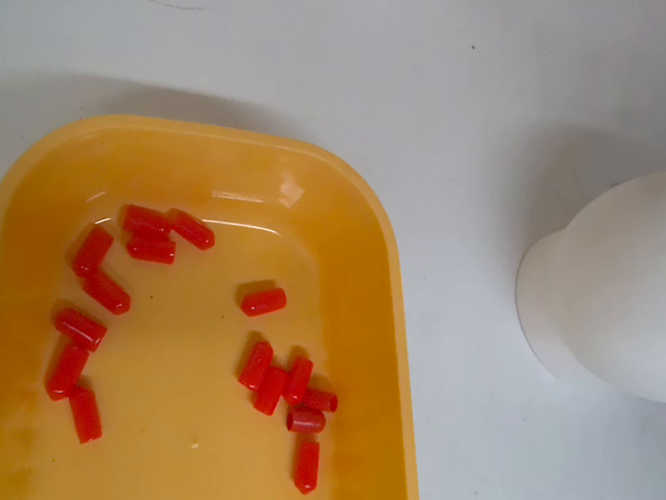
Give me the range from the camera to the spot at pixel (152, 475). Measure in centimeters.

About 20.5 cm

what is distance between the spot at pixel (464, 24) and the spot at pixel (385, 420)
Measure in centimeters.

About 29.0 cm

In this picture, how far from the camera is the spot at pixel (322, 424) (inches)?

About 9.3 in

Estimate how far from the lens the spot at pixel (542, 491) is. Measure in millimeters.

About 291 mm

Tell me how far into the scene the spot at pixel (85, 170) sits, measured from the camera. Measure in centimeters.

About 19.4 cm

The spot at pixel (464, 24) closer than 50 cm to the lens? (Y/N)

Y

